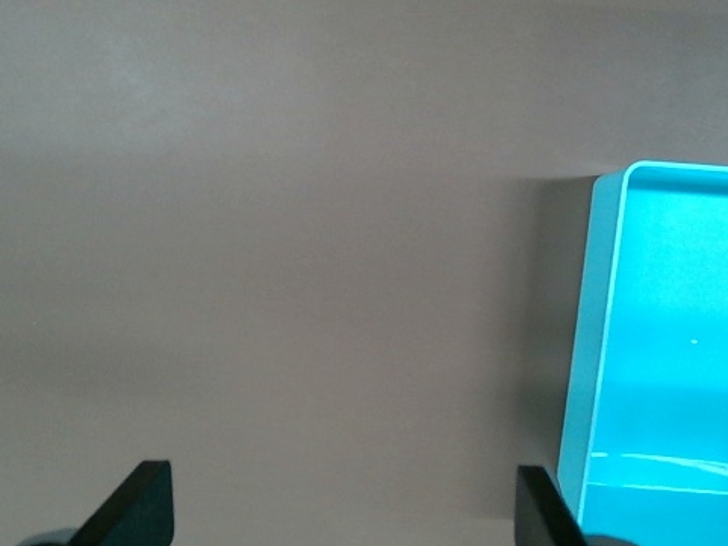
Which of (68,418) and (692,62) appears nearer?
(692,62)

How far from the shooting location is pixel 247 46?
519mm

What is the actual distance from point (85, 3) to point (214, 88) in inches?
5.34

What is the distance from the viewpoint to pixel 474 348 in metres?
0.550

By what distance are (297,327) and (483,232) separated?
19.6cm

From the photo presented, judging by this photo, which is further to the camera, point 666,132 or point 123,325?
point 123,325

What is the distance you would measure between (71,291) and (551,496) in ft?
1.794

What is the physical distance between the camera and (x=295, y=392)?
57.0 cm

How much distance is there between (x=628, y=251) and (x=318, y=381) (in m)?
0.314

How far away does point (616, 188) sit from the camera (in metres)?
0.434

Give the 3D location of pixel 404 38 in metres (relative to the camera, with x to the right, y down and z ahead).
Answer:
(0.036, -0.206, 0.508)

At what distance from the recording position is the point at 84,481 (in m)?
0.603

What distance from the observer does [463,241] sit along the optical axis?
1.752 ft

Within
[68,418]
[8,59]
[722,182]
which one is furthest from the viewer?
[68,418]

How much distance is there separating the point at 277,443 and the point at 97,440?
0.595 feet

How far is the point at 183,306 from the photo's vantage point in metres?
0.564

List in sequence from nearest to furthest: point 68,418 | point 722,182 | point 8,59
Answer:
point 722,182 → point 8,59 → point 68,418

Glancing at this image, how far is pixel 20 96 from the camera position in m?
0.542

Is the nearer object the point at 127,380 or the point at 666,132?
the point at 666,132

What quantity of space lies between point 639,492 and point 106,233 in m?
0.566

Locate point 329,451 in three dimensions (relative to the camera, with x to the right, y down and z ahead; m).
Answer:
(-0.034, 0.175, 0.578)

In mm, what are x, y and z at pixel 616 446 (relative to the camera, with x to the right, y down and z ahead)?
(244, 168, 556)

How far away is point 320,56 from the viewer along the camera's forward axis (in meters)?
0.516
